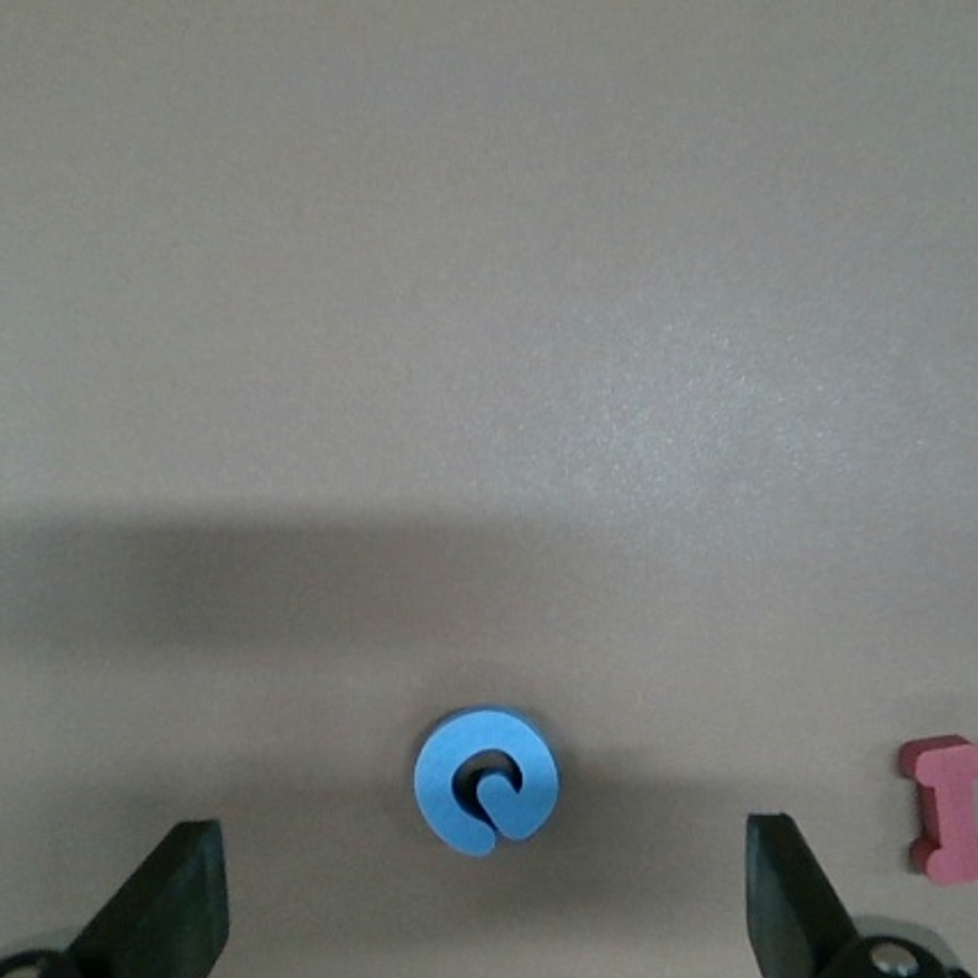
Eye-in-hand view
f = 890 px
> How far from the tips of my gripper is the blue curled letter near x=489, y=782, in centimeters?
3.3
